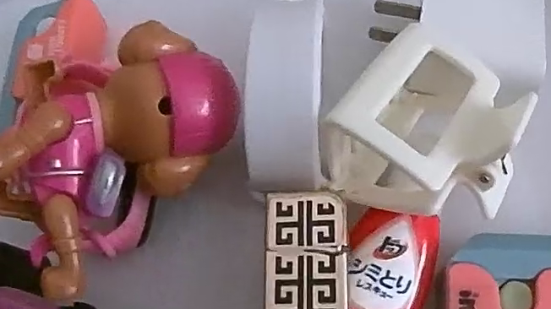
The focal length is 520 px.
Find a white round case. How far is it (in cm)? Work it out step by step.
Pixel: (286, 84)
Opposite edges: (243, 91), (322, 91)
Size in pixels = 322 − 243 = 79 px
True size ≈ 2.0 cm
Distance = focal length × true size / size in pixels = 520 × 2.0 / 79 = 13.2 cm
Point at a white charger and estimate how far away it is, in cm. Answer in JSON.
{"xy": [485, 19], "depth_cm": 15.2}
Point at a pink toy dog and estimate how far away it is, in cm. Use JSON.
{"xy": [113, 136], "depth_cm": 13.3}
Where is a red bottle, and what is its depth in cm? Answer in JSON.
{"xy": [390, 279], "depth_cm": 13.7}
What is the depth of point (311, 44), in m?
0.13
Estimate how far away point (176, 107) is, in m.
0.13
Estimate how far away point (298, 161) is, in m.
0.14
